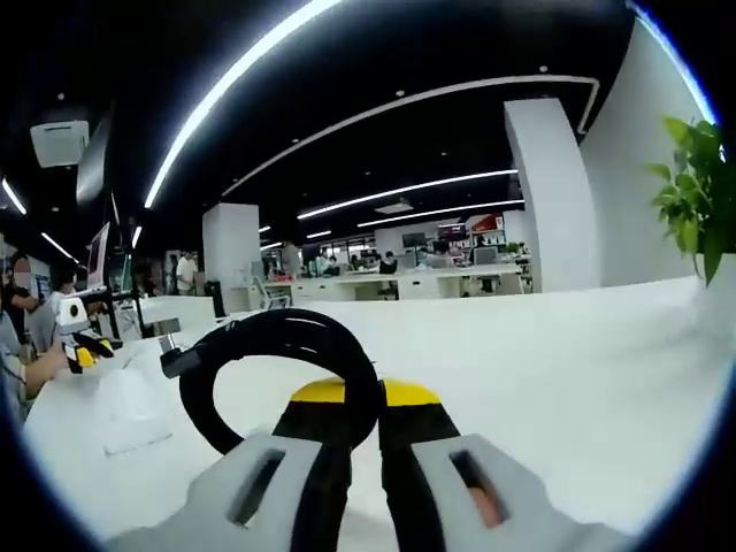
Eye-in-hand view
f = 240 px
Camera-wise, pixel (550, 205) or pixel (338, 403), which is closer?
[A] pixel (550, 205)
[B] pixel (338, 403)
B
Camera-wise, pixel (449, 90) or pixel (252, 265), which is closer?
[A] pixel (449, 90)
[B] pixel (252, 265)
A
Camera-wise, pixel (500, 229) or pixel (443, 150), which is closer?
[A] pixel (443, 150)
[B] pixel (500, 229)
A
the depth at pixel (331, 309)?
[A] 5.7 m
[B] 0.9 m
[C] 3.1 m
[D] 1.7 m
B
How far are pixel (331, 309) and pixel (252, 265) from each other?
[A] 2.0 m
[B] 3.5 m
B
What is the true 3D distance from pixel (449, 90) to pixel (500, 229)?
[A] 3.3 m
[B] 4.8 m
A
